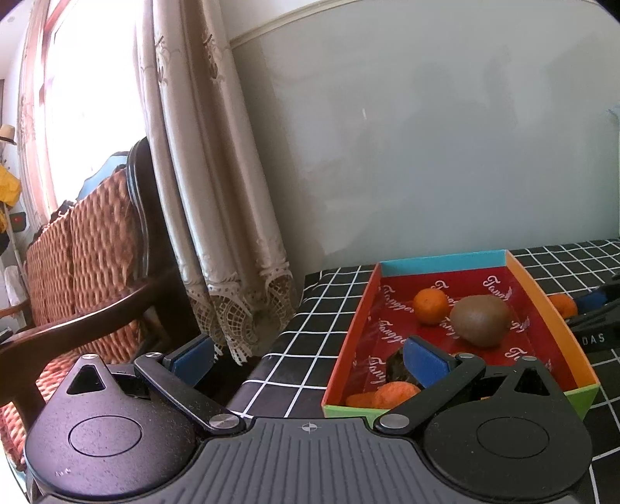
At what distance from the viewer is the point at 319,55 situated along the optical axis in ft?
1.502

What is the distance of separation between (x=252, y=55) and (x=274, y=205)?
0.351 m

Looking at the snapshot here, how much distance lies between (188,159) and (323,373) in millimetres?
415

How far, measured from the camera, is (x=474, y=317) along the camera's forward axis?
226mm

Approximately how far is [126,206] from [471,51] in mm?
792

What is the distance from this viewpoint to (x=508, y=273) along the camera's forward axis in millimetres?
289

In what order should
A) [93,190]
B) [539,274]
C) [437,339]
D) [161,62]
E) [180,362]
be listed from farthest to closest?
[93,190]
[161,62]
[539,274]
[437,339]
[180,362]

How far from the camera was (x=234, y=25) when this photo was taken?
486 mm

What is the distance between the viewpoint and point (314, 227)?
58.5 cm

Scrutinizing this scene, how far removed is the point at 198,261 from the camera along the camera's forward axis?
0.514 metres

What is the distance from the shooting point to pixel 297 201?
22.82 inches

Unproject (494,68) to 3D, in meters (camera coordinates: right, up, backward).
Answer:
(0.333, 0.359, -0.348)

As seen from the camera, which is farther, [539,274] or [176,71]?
[176,71]

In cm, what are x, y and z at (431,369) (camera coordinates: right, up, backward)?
(4.8, -4.1, -10.4)

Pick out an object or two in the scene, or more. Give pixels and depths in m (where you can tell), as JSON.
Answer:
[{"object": "woven cushion", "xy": [85, 248], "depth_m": 0.679}, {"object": "colourful cardboard box", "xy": [539, 295], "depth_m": 0.200}, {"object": "lace curtain", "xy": [216, 194]}, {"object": "kiwi", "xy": [481, 320], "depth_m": 0.220}]

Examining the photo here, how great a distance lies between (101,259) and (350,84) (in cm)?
72.6

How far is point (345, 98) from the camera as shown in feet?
1.558

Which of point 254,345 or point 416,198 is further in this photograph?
point 254,345
